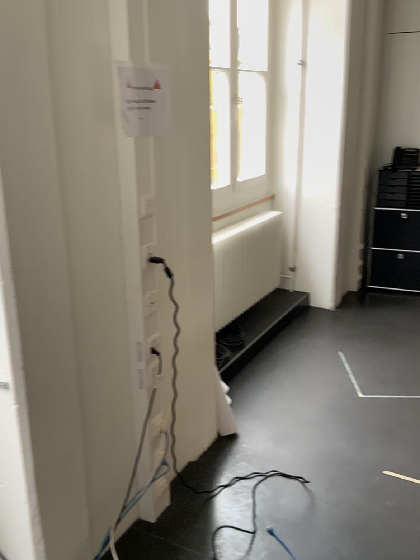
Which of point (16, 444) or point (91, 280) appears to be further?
point (91, 280)

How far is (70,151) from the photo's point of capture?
1779 millimetres

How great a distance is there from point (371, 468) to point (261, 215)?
2086mm

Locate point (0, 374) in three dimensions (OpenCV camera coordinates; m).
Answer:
(-0.59, 0.27, 1.64)

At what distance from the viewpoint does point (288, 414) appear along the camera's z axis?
309 centimetres

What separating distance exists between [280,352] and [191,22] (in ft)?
7.42

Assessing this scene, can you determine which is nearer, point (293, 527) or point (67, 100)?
point (67, 100)

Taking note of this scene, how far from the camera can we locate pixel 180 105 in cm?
225

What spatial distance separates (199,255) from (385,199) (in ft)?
9.59

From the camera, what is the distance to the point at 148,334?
227cm

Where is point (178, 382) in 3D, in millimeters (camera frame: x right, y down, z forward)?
(-143, 459, 2584)

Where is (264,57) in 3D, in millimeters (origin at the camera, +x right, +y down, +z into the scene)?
(399, -1644, 4226)

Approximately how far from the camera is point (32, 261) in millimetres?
1631

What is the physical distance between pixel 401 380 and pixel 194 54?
2.27 metres

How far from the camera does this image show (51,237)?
170cm

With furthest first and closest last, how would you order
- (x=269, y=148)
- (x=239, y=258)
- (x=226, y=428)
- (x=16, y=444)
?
1. (x=269, y=148)
2. (x=239, y=258)
3. (x=226, y=428)
4. (x=16, y=444)

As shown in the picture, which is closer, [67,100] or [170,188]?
[67,100]

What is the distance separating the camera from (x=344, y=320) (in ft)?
14.5

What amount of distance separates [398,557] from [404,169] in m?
3.56

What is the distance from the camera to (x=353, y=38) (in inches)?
166

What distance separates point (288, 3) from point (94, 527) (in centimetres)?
361

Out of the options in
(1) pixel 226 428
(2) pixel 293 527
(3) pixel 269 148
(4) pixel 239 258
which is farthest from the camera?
(3) pixel 269 148

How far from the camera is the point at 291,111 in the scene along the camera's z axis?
4313 millimetres
